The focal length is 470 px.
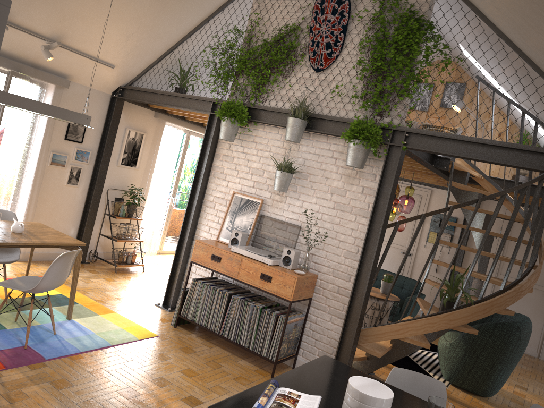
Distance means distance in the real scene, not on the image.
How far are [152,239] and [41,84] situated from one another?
3064 mm

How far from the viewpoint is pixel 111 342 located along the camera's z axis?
13.7 feet

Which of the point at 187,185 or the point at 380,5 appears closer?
the point at 380,5

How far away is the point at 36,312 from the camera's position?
444cm

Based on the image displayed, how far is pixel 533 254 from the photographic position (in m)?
4.67

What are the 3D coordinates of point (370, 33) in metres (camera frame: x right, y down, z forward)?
(0.98, -1.51, 4.71)

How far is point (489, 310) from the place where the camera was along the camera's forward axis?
4.28 metres

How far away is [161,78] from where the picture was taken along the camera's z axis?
6.63 m

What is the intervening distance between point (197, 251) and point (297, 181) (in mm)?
1278

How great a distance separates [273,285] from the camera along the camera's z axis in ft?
14.5

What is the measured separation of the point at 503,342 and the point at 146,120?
5.56 meters

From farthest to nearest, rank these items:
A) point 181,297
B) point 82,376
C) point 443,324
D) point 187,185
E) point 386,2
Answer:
1. point 187,185
2. point 181,297
3. point 386,2
4. point 443,324
5. point 82,376

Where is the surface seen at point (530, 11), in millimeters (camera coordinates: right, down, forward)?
(1648, -1095, 2995)

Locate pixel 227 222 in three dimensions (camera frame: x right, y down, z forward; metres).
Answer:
(-0.50, 0.43, 5.23)

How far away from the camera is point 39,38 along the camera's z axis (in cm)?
519

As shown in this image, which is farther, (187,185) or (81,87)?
(187,185)

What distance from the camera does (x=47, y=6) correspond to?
488 centimetres

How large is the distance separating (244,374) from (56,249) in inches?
138

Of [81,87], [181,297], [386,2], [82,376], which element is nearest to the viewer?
[82,376]

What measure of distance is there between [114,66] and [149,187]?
6.87 feet

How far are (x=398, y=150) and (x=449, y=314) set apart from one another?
1550mm

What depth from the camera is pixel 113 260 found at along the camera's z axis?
261 inches

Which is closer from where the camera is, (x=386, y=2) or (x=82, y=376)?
(x=82, y=376)
